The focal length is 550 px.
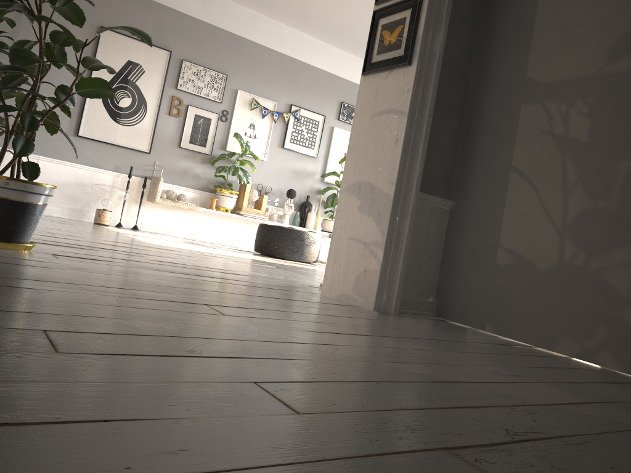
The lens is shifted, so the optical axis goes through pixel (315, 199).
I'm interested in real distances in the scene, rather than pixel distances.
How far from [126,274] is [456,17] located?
2.02 metres

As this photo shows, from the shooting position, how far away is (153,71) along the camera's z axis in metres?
6.29

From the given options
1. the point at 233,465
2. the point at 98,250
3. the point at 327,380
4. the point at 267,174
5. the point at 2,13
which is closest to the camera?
the point at 233,465

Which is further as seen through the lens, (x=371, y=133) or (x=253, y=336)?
(x=371, y=133)

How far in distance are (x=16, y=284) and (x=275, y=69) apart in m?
6.03

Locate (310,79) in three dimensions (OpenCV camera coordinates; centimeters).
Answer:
(-6, -166, 754)

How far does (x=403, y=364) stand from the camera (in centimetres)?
141

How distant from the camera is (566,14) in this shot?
8.15 feet

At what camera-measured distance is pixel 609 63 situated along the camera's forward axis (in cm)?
228

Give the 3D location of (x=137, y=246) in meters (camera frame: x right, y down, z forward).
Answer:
(-1.24, 0.33, 3.80)

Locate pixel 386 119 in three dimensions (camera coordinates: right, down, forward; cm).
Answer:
(35, -39, 269)

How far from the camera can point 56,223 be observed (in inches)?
180

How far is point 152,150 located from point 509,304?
4.90 meters

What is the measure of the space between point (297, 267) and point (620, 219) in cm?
305

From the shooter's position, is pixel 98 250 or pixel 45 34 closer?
pixel 45 34

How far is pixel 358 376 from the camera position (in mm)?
1188

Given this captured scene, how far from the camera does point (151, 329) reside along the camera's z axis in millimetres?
1264

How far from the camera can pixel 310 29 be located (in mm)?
7245

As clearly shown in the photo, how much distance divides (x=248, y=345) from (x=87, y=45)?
172cm

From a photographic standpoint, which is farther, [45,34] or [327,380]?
[45,34]

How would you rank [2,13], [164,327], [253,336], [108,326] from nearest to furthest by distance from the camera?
[108,326] < [164,327] < [253,336] < [2,13]

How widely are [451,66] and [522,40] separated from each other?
35 centimetres

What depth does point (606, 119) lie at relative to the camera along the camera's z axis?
7.35 ft
